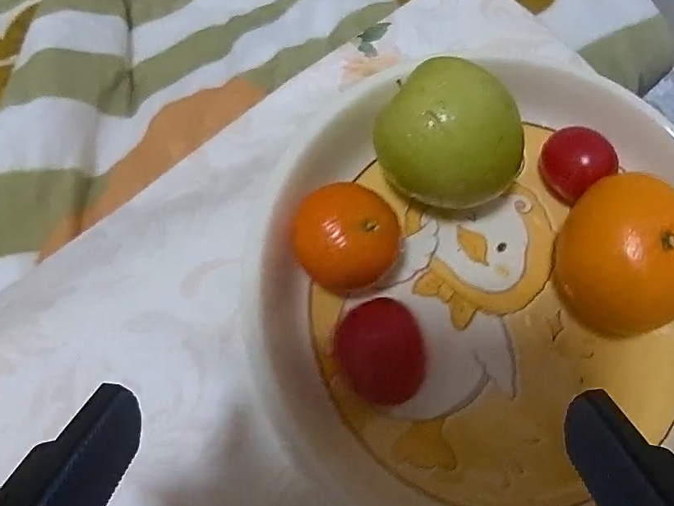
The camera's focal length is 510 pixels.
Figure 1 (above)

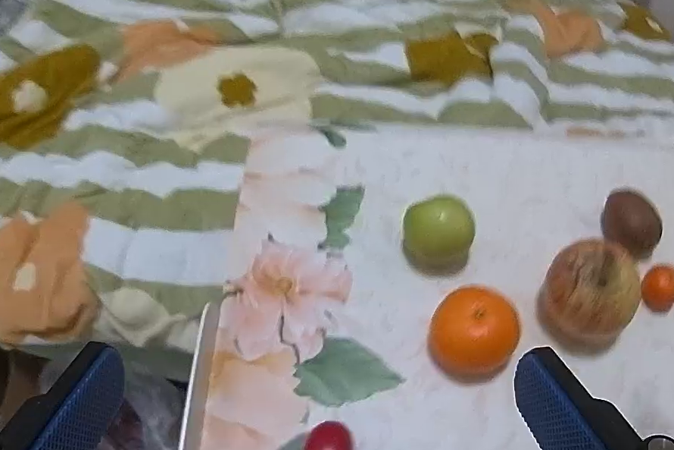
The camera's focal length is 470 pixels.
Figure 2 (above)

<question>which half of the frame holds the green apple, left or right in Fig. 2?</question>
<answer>right</answer>
